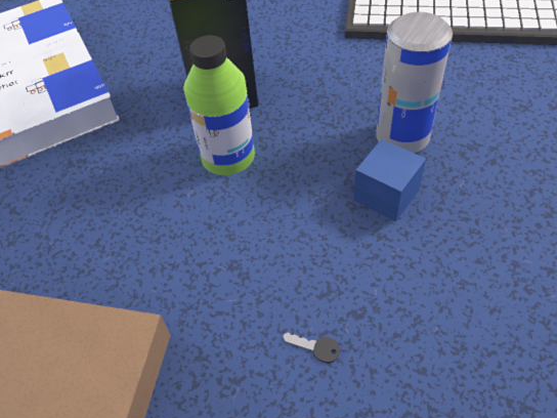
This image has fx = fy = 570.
| distance camera to the can seen at x=412, y=79 | 490 mm |
| the book seen at x=20, y=84 camera range | 621 mm |
| pixel x=62, y=327 vs pixel x=436, y=2 farther | pixel x=436, y=2 |
| farther item, pixel x=95, y=242 vs pixel x=36, y=314 | pixel x=95, y=242 |
